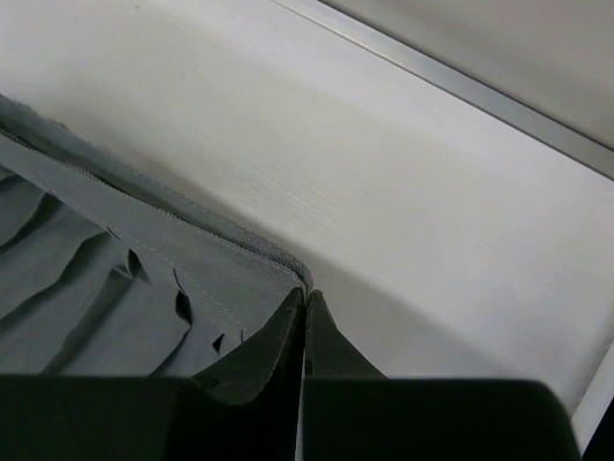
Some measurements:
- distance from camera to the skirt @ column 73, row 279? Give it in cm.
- 37.0 cm
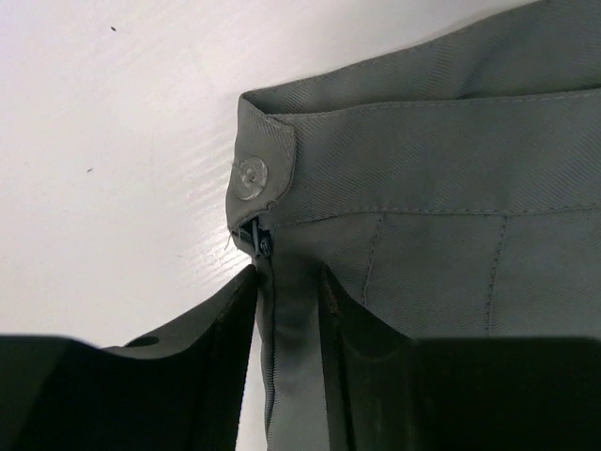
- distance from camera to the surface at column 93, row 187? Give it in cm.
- 16.8 cm
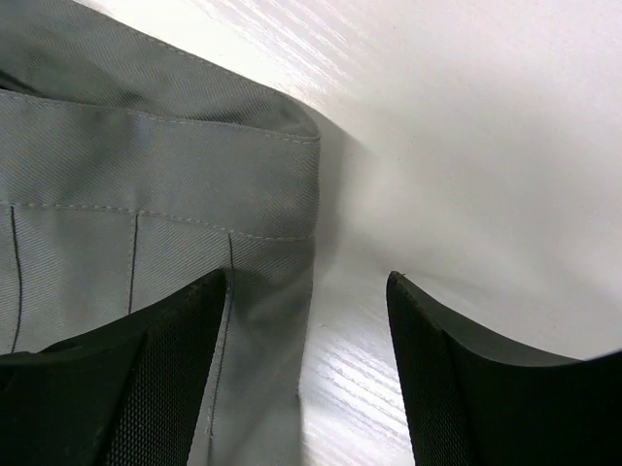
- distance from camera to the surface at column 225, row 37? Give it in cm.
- 14.3 cm
